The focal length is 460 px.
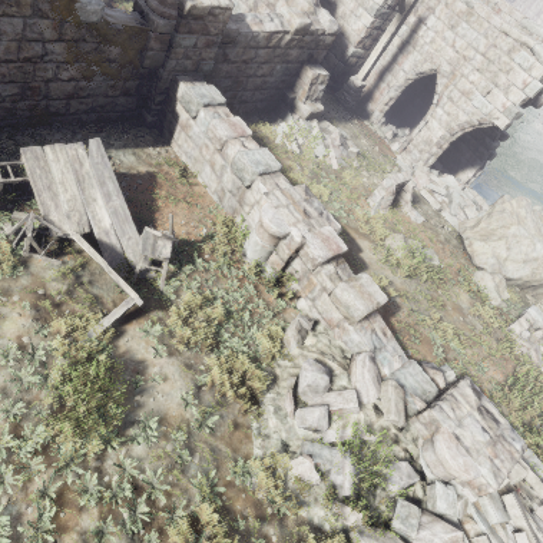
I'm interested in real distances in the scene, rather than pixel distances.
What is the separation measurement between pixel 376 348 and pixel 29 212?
6.77 m

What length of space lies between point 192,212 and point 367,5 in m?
11.9

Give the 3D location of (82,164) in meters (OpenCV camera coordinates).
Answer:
(-3.60, -2.05, 8.21)

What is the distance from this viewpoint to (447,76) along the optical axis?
1565cm

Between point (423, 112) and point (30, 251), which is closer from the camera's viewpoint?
point (30, 251)

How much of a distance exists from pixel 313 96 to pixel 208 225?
6760mm

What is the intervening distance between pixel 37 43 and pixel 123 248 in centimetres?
436

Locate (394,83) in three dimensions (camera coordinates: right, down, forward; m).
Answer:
(4.68, -7.25, 17.17)

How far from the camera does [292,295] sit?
9175 millimetres

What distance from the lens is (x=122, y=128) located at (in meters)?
10.8

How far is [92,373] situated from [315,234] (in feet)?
15.4

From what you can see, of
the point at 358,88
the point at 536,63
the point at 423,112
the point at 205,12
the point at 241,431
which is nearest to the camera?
the point at 241,431

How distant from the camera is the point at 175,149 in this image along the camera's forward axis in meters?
11.0

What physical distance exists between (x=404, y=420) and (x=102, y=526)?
4650 mm

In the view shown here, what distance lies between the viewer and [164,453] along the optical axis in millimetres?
6622

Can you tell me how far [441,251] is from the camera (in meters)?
13.2

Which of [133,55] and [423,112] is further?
[423,112]

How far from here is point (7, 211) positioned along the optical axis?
7.90 m

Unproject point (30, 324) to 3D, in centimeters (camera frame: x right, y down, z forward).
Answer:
(-368, 78, 685)

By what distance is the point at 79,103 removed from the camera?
9761mm

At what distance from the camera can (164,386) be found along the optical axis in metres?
7.20

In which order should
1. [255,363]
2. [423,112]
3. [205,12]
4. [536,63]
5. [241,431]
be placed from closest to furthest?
[241,431] → [255,363] → [205,12] → [536,63] → [423,112]

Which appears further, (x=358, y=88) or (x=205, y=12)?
(x=358, y=88)
